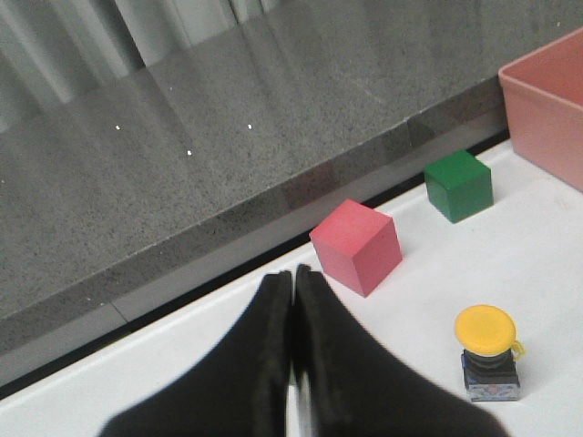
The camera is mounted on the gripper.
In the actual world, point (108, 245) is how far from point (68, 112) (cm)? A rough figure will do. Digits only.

52

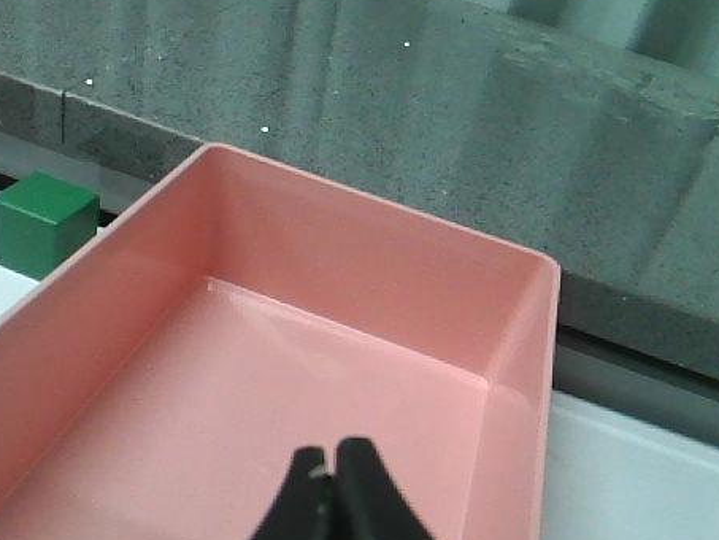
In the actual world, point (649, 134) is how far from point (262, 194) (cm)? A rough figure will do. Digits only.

44

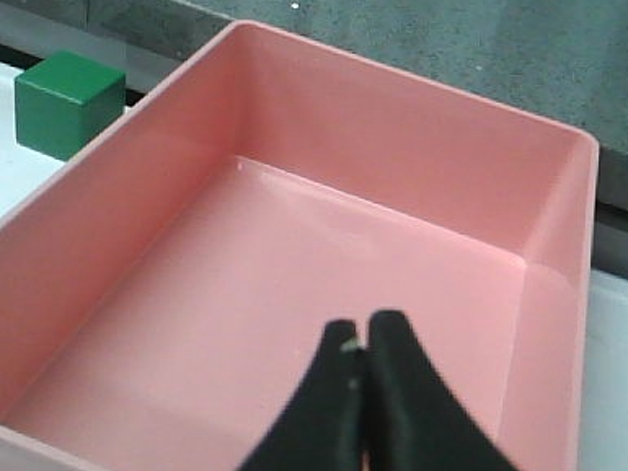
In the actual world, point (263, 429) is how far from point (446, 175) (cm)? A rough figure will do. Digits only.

20

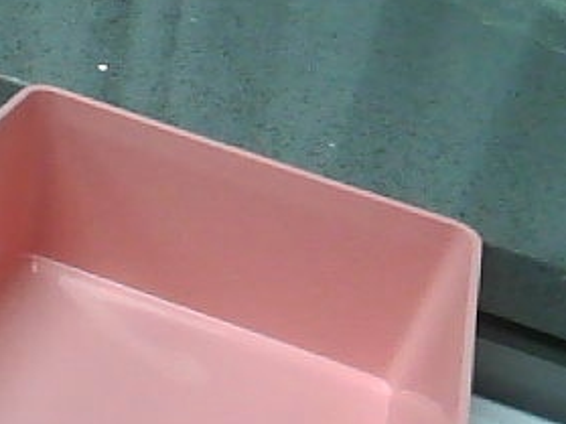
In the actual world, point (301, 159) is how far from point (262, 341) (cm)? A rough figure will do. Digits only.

10

